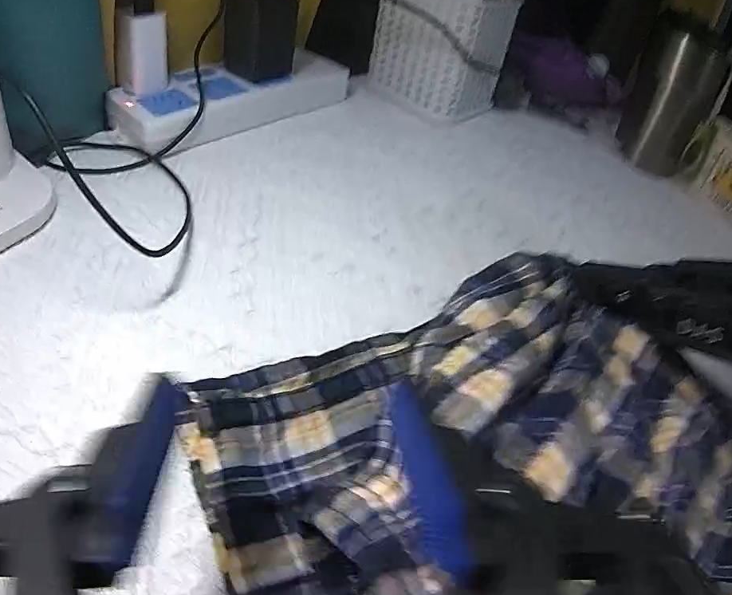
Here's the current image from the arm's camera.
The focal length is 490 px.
How far is pixel (x=517, y=526) from me, looking through this camera? Measure in mm. 71mm.
the depth at pixel (x=28, y=230)? Measure in mm. 215mm.
Checking: how far is pixel (x=123, y=520) from my camera right now? Measure in mm. 66mm.
Does pixel (x=310, y=592) fall at a range of less than 200mm from the camera? Answer yes or no. Yes.
